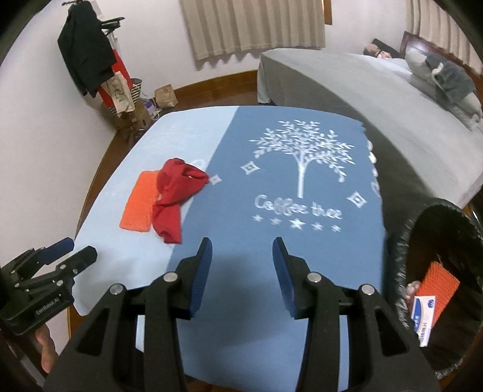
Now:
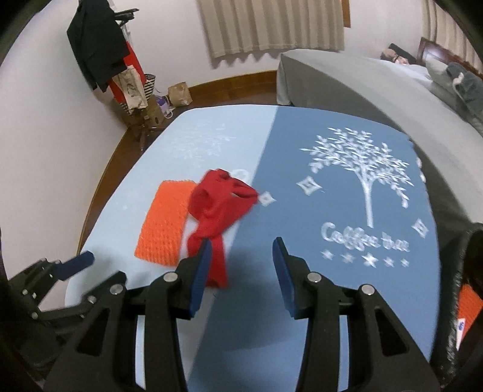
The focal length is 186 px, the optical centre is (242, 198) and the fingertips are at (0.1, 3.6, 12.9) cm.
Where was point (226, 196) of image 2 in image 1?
[179, 175]
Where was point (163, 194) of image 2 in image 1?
[141, 182]
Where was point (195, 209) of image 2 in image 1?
[159, 187]
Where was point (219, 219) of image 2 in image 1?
[174, 191]
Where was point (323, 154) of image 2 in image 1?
[268, 143]
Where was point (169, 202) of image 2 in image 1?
[145, 187]
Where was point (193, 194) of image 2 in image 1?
[158, 177]
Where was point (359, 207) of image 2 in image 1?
[292, 183]
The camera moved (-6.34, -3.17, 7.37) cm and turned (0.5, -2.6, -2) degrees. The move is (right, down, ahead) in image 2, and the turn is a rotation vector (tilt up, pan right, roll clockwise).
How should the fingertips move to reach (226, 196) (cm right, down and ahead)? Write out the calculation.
Match in image 1: (179, 175)
Lens distortion: too large to triangulate
Depth by eye ≈ 18.5 cm
Right of the camera = (x − centre x) × depth / focal length = (226 − 242) × 18.5 / 186 = -1.6 cm
Down from the camera = (y − centre y) × depth / focal length = (196 − 198) × 18.5 / 186 = -0.2 cm
From the fingertips = (right, down, depth) − fingertips = (-1.6, -0.2, 18.5) − (0.1, 3.6, 12.9) = (-1.7, -3.8, 5.6) cm
Would closing now pinch that exact spot? no
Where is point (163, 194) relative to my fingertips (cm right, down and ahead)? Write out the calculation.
Match in image 1: (141, 182)
Lens distortion: too large to triangulate
Depth by eye ≈ 26.3 cm
Right of the camera ≈ -12.1 cm
Down from the camera ≈ -0.5 cm
From the fingertips = (right, down, depth) − fingertips = (-12.1, -0.5, 26.3) − (0.1, 3.6, 12.9) = (-12.2, -4.1, 13.4) cm
Would closing now pinch that exact spot? no
